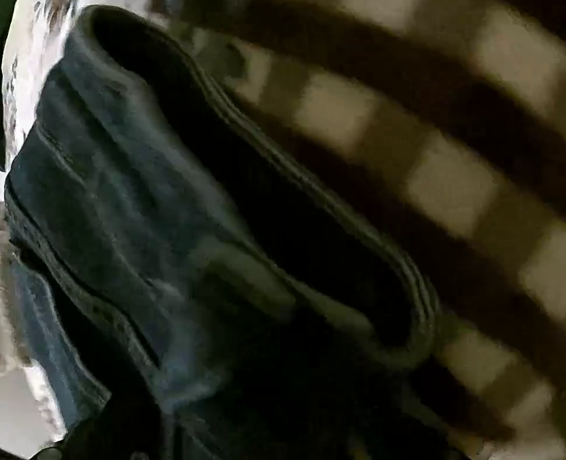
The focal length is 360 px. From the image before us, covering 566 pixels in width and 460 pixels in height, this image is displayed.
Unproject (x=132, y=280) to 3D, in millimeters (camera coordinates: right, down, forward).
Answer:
(-38, 12, 85)

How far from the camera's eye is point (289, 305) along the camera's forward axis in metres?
0.070

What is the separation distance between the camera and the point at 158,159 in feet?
0.246

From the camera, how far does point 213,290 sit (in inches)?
2.77

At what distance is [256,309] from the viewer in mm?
69

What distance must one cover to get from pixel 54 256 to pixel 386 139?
9.9 centimetres

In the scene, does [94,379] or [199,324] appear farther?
[94,379]

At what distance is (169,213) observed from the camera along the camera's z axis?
0.250 ft

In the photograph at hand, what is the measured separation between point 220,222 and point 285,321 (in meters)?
0.024

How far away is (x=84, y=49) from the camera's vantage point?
0.253 feet

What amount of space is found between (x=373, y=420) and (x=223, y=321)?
4.6cm

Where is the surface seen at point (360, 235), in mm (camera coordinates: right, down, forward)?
(17, 1, 78)

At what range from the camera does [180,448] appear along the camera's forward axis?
0.266 feet

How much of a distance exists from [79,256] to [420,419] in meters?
0.104

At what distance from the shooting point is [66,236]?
9.4 cm

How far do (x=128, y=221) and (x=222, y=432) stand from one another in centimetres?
5.4

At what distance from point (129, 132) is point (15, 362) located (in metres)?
0.727

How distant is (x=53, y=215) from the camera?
0.095 meters

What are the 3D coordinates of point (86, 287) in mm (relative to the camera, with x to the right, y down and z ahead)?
(-56, 15, 91)

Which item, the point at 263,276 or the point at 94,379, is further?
the point at 94,379
